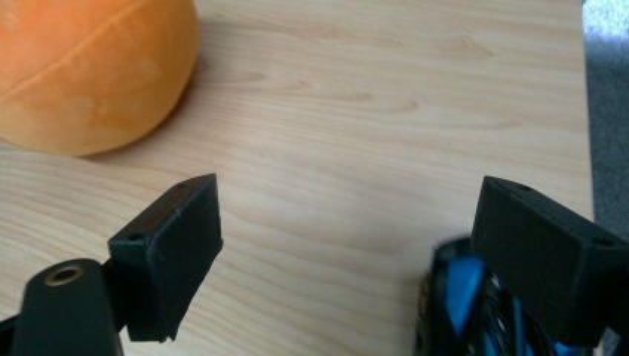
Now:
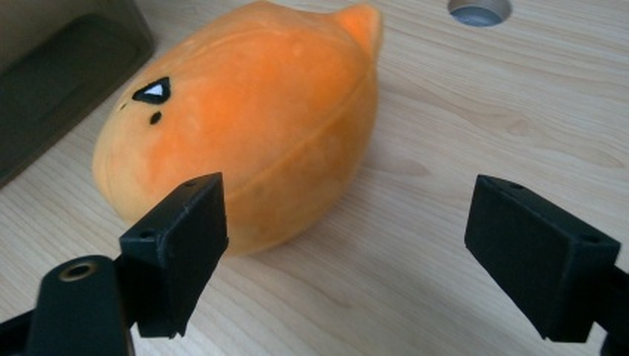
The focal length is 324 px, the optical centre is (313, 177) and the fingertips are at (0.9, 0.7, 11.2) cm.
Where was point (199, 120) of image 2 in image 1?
[15, 13]
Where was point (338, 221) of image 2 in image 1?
[192, 123]
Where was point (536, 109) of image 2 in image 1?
[344, 19]
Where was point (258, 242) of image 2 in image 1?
[100, 119]
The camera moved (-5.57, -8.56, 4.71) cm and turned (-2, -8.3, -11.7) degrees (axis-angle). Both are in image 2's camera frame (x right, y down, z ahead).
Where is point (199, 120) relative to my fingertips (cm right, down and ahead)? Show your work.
Same point in image 1: (15, 13)
Lens distortion: small
Corrected for the turn = (15, 13) rotated by (2, 8.3, 11.7) degrees = (122, -32)
Disparity in y = -32 − 120 = -152 px
Pixels from centre = -32 − 177 = -209 px
Depth = (focal length × move down − pixels from centre × move ahead) / disparity = (324 × (-8.56) − (-209) × 4.71) / (-152) = (-2773.44 − (-984.39)) / (-152) = -1789.05 / (-152) = 11.8 cm
Right of the camera = (x − centre x) × depth / focal length = (199 − 313) × 11.8 / 324 = -4.2 cm
Down from the camera = (y − centre y) × depth / focal length = (120 − 177) × 11.8 / 324 = -2.1 cm
From the fingertips = (right, down, depth) − fingertips = (-4.2, -2.1, 11.8) − (0.9, 0.7, 11.2) = (-5.1, -2.8, 0.6) cm
Between the fingers? no
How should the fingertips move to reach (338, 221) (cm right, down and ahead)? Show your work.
Same point in image 1: (192, 123)
Lens distortion: small
Corrected for the turn = (192, 123) rotated by (2, 8.3, 11.7) degrees = (256, 96)
Disparity in y = 96 − 221 = -125 px
Pixels from centre = 96 − 177 = -81 px
Depth = (focal length × move down − pixels from centre × move ahead) / disparity = (324 × (-8.56) − (-81) × 4.71) / (-125) = (-2773.44 − (-381.51)) / (-125) = -2391.93 / (-125) = 19.1 cm
Right of the camera = (x − centre x) × depth / focal length = (338 − 313) × 19.1 / 324 = 1.5 cm
Down from the camera = (y − centre y) × depth / focal length = (221 − 177) × 19.1 / 324 = 2.6 cm
From the fingertips = (right, down, depth) − fingertips = (1.5, 2.6, 19.1) − (0.9, 0.7, 11.2) = (0.6, 1.9, 7.9) cm
Between the fingers? no
